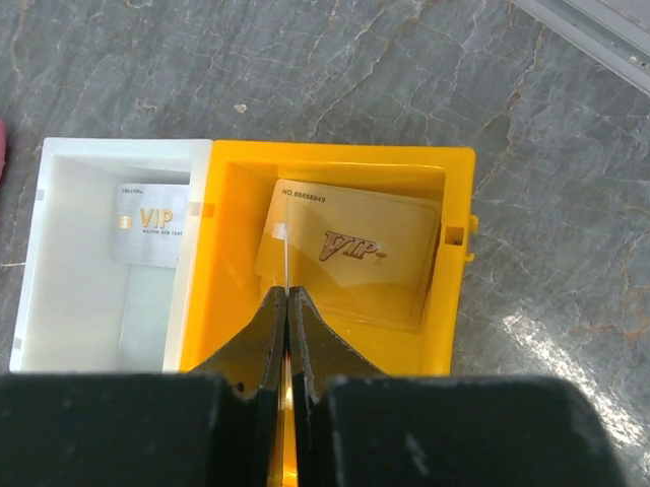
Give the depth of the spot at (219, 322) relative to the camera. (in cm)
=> 21.6 cm
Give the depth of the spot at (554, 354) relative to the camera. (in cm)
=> 22.8 cm
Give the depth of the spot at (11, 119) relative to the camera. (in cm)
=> 37.8 cm
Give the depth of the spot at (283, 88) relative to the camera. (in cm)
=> 29.0 cm
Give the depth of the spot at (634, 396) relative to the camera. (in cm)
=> 21.7 cm
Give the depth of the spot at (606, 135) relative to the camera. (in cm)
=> 22.9 cm
